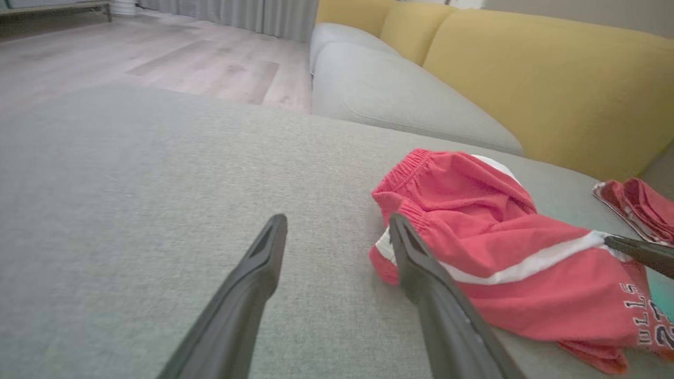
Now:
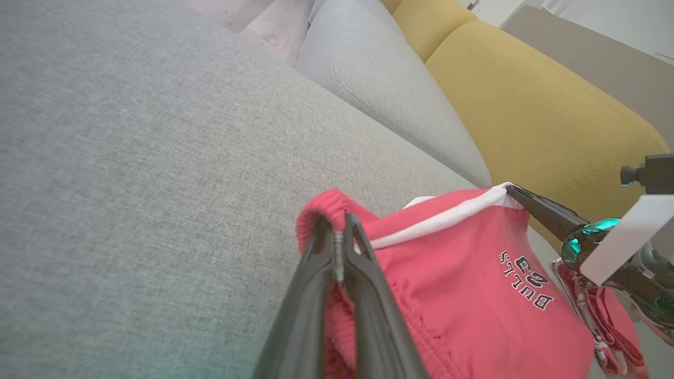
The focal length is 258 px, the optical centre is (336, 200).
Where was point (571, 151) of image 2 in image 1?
[585, 90]
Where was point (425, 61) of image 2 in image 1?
[422, 64]
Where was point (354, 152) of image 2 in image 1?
[377, 153]
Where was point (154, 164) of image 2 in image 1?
[269, 188]
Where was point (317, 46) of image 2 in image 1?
[325, 91]
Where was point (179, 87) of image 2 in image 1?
[262, 148]
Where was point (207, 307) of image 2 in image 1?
[320, 244]
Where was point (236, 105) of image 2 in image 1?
[294, 148]
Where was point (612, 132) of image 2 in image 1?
[616, 58]
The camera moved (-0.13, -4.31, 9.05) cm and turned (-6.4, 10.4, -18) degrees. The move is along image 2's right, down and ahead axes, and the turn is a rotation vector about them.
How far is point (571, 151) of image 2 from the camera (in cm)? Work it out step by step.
Match in image 1: (585, 90)
Lens distortion: too large to triangulate
Estimated depth ≈ 61.0 cm
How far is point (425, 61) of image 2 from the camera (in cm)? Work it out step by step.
Match in image 1: (422, 64)
Lens distortion: small
With the camera's turn undone = (422, 64) rotated by (6.4, -10.4, 18) degrees = (418, 62)
Disparity in x = 418 − 425 = -7 px, too small to triangulate
Estimated depth ≈ 146.5 cm
